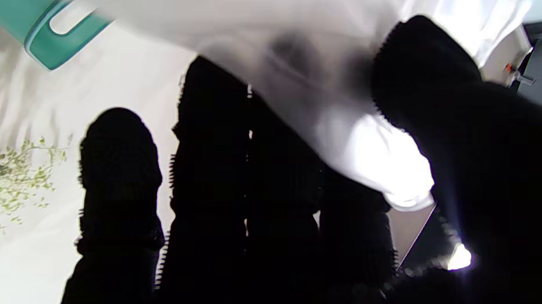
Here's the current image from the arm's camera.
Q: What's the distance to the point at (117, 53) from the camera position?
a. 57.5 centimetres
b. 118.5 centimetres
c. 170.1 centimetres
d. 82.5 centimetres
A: a.
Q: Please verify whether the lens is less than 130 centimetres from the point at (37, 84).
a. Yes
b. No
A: a.
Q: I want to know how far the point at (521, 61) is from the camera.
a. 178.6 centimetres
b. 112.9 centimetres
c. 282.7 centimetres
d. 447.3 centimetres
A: b.
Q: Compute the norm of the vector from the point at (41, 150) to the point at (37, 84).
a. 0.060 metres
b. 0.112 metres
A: b.
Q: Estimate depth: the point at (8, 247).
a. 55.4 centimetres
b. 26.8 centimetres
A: a.
